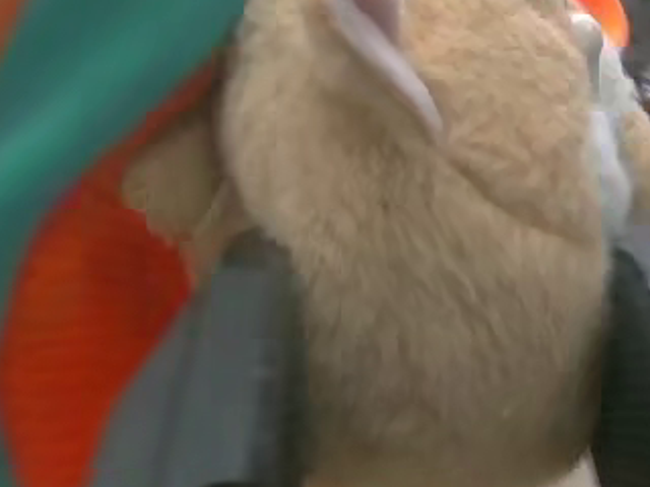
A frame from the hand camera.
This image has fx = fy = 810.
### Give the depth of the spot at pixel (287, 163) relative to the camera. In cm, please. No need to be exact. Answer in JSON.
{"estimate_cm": 8}

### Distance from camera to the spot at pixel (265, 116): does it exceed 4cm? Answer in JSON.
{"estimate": true}

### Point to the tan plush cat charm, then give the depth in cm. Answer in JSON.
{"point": [453, 268], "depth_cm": 8}

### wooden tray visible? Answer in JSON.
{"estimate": false}

